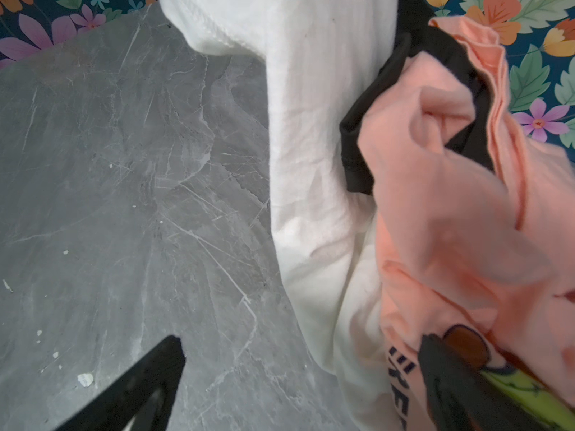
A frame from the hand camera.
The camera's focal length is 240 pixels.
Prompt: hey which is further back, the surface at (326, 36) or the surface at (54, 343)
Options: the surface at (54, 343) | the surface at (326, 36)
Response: the surface at (54, 343)

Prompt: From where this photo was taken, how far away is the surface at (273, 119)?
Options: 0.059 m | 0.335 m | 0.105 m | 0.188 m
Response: 0.105 m

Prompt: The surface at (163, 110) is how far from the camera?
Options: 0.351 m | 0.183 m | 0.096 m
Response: 0.351 m

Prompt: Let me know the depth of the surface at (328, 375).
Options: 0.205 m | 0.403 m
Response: 0.205 m

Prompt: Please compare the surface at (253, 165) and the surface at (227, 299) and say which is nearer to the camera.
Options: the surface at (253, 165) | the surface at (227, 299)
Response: the surface at (227, 299)

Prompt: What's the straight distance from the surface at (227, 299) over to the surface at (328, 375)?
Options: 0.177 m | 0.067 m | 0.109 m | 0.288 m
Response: 0.109 m

